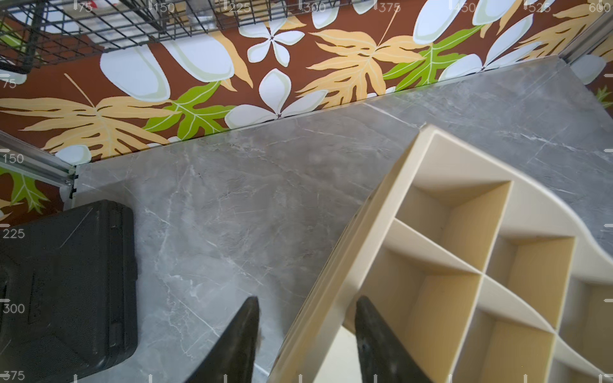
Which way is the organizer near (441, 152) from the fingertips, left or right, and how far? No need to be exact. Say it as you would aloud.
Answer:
right: eight centimetres
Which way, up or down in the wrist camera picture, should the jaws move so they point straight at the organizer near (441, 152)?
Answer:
up
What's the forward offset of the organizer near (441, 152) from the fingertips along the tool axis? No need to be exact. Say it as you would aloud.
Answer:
six centimetres
